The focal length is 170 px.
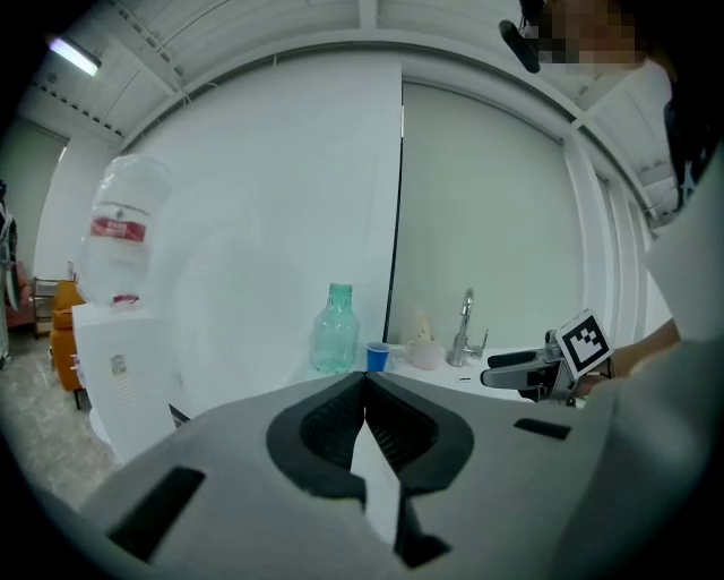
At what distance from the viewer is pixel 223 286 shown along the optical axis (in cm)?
60.9

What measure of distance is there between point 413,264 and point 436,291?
15.7cm

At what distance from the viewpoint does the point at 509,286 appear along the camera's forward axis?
0.707 m

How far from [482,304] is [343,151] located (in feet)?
3.018

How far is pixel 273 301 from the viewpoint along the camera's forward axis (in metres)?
0.595

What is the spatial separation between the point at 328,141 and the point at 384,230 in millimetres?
489

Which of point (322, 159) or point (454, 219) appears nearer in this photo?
point (322, 159)

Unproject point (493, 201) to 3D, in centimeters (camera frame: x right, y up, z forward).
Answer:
(70.3, 46.6, 72.1)

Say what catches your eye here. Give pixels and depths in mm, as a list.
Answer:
- cup (377, 356): 456 mm

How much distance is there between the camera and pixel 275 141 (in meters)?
0.614

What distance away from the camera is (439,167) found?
0.737 m

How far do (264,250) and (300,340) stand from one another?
1.210ft

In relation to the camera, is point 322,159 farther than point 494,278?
No

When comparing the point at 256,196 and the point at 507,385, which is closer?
the point at 507,385

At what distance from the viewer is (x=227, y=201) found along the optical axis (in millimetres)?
618

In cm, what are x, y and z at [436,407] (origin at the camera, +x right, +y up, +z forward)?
(3.2, -5.2, 6.2)

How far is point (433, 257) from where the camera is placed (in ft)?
2.374

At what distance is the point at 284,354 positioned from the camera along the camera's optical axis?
588 millimetres
